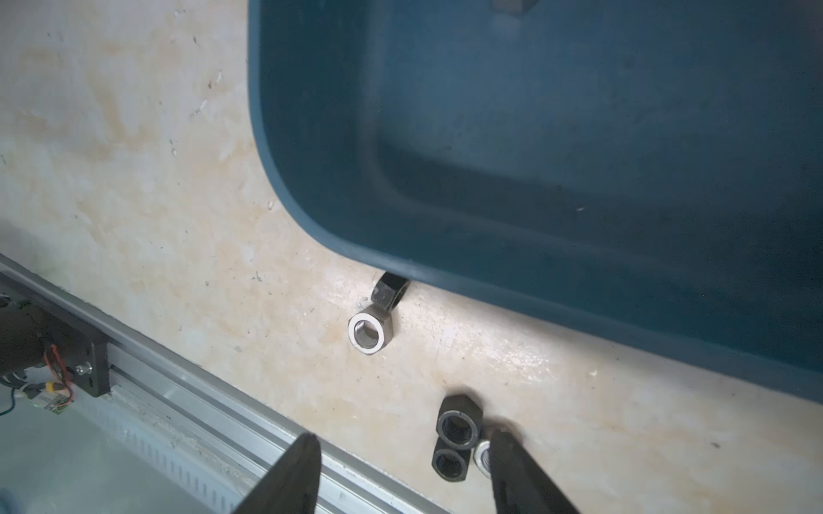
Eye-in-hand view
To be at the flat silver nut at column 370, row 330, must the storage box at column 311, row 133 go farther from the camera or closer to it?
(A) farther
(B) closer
A
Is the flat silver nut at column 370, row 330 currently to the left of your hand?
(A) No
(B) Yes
B
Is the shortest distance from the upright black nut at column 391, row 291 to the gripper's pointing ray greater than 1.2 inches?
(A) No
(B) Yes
A
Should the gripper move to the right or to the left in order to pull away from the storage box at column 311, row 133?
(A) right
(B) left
A
